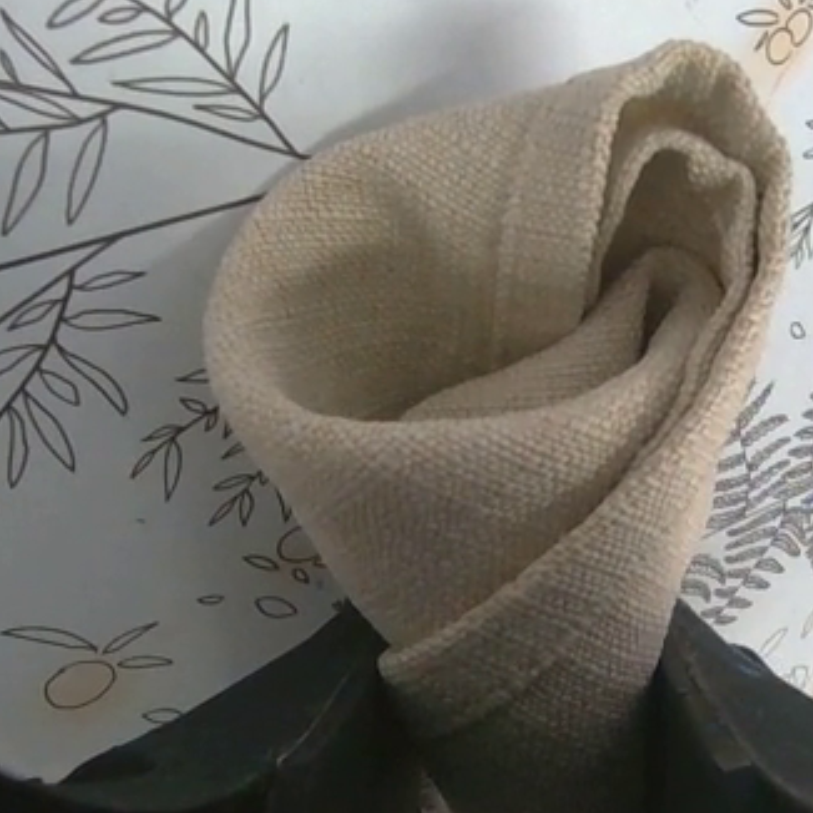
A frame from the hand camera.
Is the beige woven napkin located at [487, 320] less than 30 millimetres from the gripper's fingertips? Nope.
